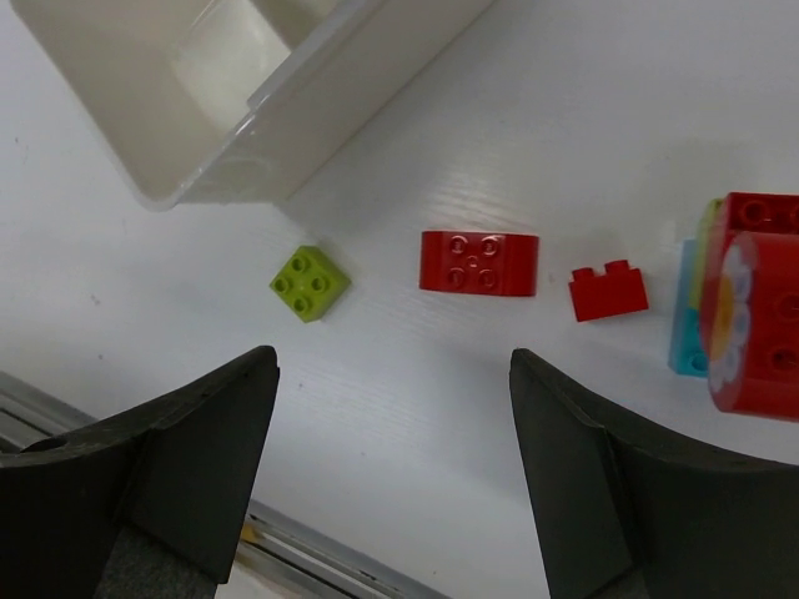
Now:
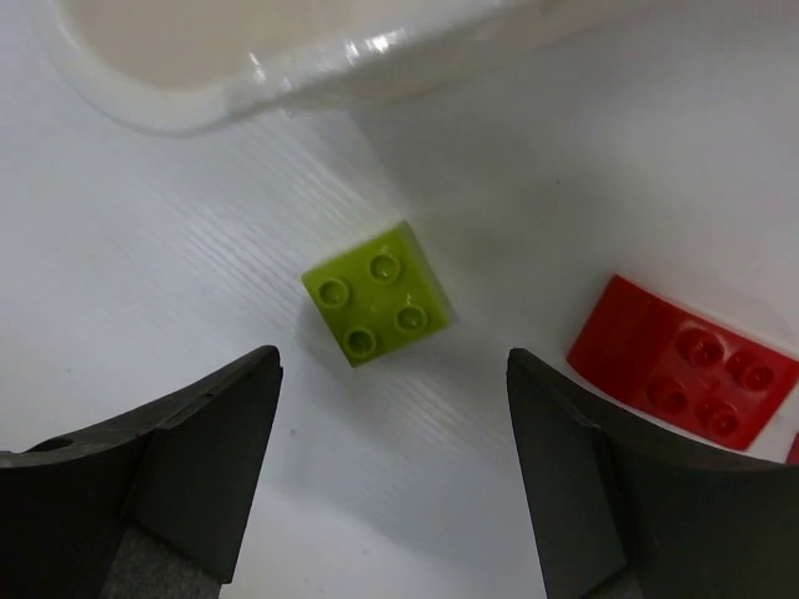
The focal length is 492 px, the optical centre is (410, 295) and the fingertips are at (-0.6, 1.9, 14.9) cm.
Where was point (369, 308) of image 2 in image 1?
[299, 287]
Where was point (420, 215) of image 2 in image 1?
[319, 241]
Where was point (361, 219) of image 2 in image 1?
[288, 249]
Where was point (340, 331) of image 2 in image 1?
[289, 302]
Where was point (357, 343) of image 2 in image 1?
[299, 306]
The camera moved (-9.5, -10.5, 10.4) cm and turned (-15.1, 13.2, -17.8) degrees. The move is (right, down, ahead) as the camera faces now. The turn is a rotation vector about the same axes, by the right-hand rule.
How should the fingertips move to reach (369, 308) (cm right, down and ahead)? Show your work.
In image 1: (299, 287)
Lens distortion: small
Without the rotation = (299, 287) rotated by (15.1, -13.2, 17.8) degrees = (194, 90)
Parallax in y = 90 − 308 = -218 px
Pixels from centre = 90 − 295 = -205 px
Depth = (focal length × move down − pixels from centre × move ahead) / parallax = (492 × (-10.5) − (-205) × 10.4) / (-218) = (-5166 − (-2132)) / (-218) = -3034 / (-218) = 13.9 cm
Right of the camera = (x − centre x) × depth / focal length = (369 − 410) × 13.9 / 492 = -1.2 cm
Down from the camera = (y − centre y) × depth / focal length = (308 − 295) × 13.9 / 492 = 0.4 cm
Offset = (right, down, depth) − fingertips = (-1.2, 0.4, 13.9) − (-0.6, 1.9, 14.9) = (-0.6, -1.5, -1.0) cm
Would closing now pinch that exact spot? maybe
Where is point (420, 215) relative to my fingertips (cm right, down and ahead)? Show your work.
In image 1: (319, 241)
Lens distortion: small
Without the rotation = (319, 241) rotated by (15.1, -13.2, 17.8) degrees = (230, 45)
Parallax in x = 230 − 420 = -190 px
Pixels from centre = 230 − 410 = -180 px
Depth = (focal length × move right − pixels from centre × move ahead) / parallax = (492 × (-9.5) − (-180) × 10.4) / (-190) = (-4674 − (-1872)) / (-190) = -2802 / (-190) = 14.7 cm
Right of the camera = (x − centre x) × depth / focal length = (420 − 410) × 14.7 / 492 = 0.3 cm
Down from the camera = (y − centre y) × depth / focal length = (215 − 295) × 14.7 / 492 = -2.4 cm
Offset = (right, down, depth) − fingertips = (0.3, -2.4, 14.7) − (-0.6, 1.9, 14.9) = (0.9, -4.3, -0.2) cm
Would closing now pinch that exact spot? no
